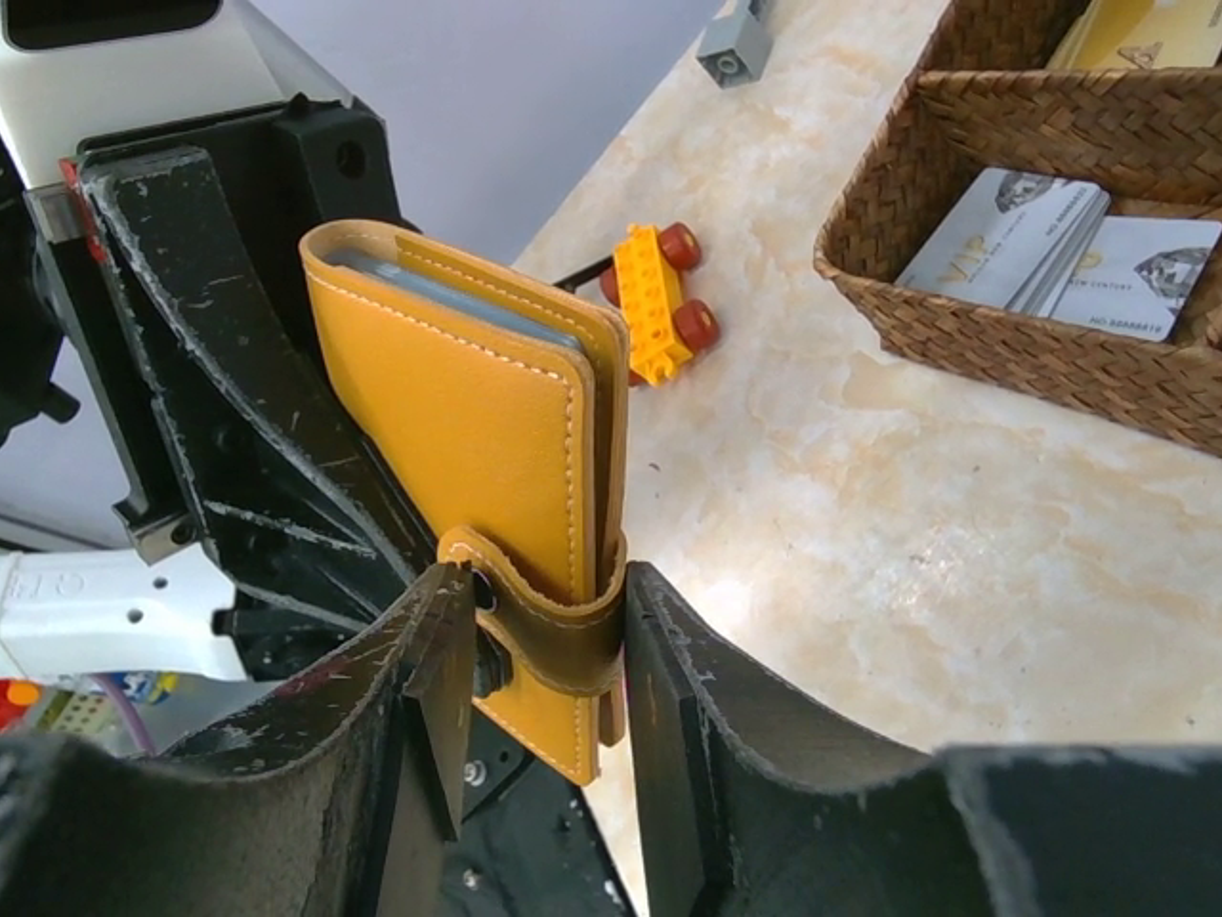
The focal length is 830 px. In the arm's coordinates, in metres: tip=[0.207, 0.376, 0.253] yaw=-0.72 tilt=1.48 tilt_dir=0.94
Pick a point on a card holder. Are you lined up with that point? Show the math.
Card holder: at (484, 392)
Where the gripper would land if it went straight down: (977, 789)
Error right in the image: about 0.015 m (as if seen from straight overhead; perspective puts the point's pixel left of the landing spot)
Error up in the image: about 0.017 m
Image right, in the arm's axes = (cos(yaw), sin(yaw)) = (cos(-0.72), sin(-0.72)) = (0.752, -0.659)
Image up, in the arm's axes = (-sin(yaw), cos(yaw)) = (0.659, 0.752)
Move = error right * image right + error up * image up = 0.015 * (0.752, -0.659) + 0.017 * (0.659, 0.752) = (0.022, 0.003) m
Goal = tip + move = (0.207, 0.376) + (0.022, 0.003) = (0.229, 0.379) m
Length of the move = sqrt(0.022^2 + 0.003^2) = 0.022 m
Lined up (within 0.02 m)? 0.022 >= 0.02, so no
